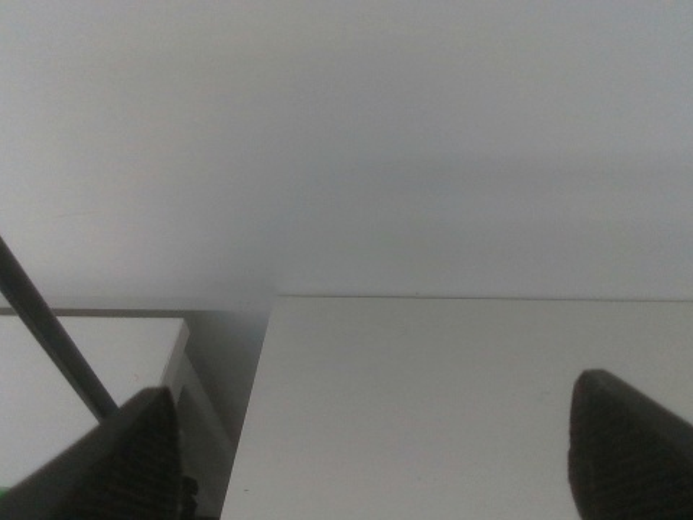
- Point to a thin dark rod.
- <3, 260>
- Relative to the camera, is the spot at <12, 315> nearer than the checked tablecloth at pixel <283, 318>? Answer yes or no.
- The camera can't see the checked tablecloth from here.
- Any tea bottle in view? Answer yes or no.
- no
